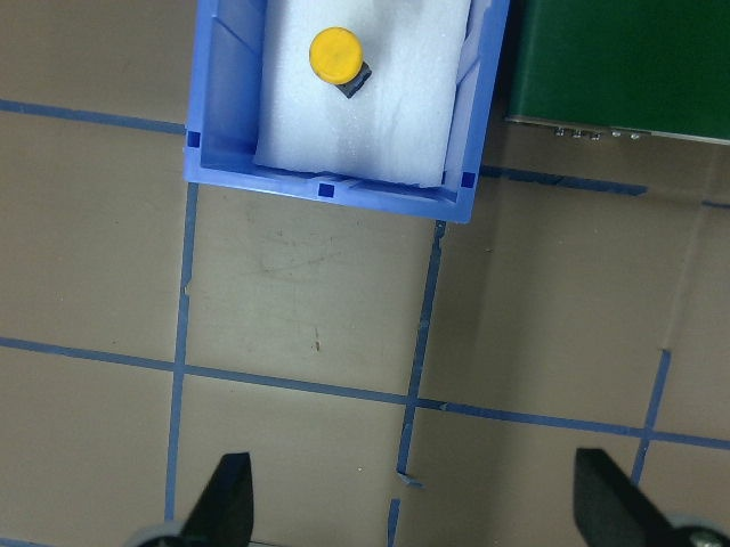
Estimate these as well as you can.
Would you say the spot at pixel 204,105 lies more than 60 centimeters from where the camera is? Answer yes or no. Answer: no
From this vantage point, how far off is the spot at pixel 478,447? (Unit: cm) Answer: 54.9
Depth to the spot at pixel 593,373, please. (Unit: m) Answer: 0.529
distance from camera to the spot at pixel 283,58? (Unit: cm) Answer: 45.2
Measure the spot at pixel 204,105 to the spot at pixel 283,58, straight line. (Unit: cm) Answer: 12.0
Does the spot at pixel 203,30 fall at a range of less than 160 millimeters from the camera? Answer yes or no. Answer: no
